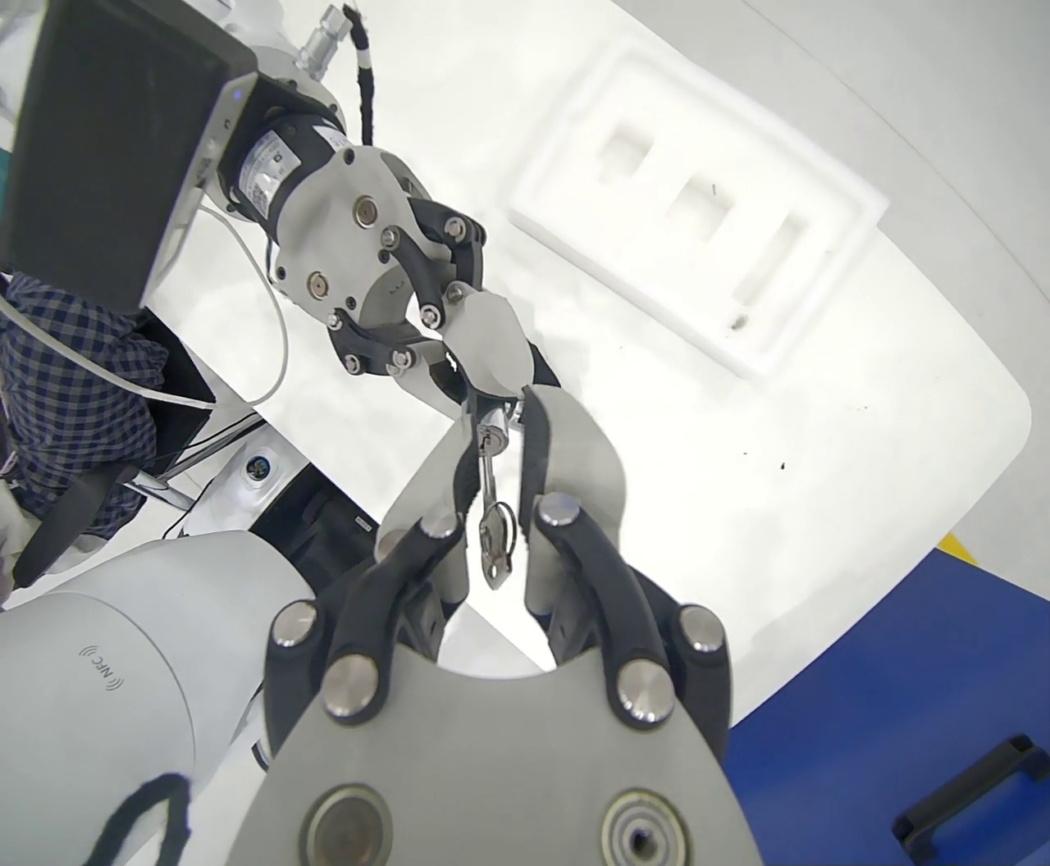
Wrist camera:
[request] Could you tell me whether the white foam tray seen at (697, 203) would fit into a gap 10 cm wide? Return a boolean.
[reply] False
